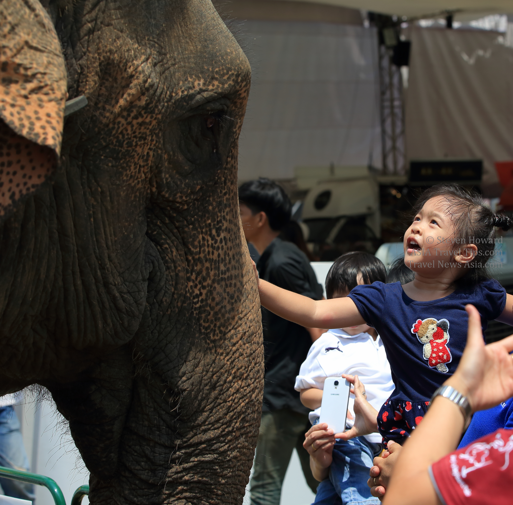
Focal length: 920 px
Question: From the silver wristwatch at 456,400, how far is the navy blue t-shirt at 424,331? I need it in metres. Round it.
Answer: A straight line from the silver wristwatch at 456,400 to the navy blue t-shirt at 424,331 would be 0.5 metres long.

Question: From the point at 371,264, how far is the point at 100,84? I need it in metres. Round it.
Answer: A straight line from the point at 371,264 to the point at 100,84 would be 1.2 metres long.

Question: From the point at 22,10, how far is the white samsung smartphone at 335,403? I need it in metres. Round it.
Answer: A straight line from the point at 22,10 to the white samsung smartphone at 335,403 would be 1.2 metres long.

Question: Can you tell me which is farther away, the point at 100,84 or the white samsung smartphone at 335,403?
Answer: Between the point at 100,84 and the white samsung smartphone at 335,403, the greater distance from the camera belongs to the white samsung smartphone at 335,403.

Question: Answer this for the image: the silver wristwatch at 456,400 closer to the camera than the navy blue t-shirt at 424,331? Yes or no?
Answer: Yes

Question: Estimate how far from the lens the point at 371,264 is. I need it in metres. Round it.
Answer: In camera coordinates, the point at 371,264 has a depth of 2.5 metres.

